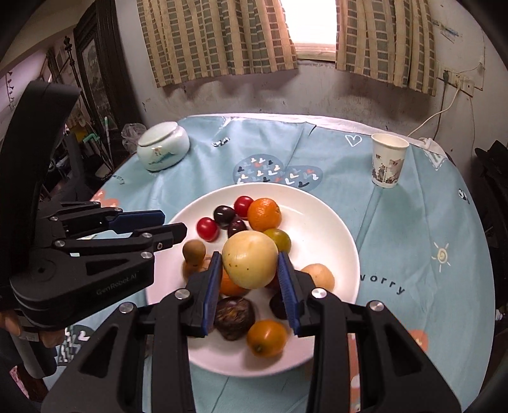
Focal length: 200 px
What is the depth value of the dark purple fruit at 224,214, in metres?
0.258
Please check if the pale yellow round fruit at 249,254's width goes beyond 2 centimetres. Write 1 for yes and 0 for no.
1
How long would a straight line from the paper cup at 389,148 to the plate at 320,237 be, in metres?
0.182
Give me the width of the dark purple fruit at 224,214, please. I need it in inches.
1.1
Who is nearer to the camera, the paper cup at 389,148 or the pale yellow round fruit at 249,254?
pale yellow round fruit
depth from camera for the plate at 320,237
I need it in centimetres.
23.9
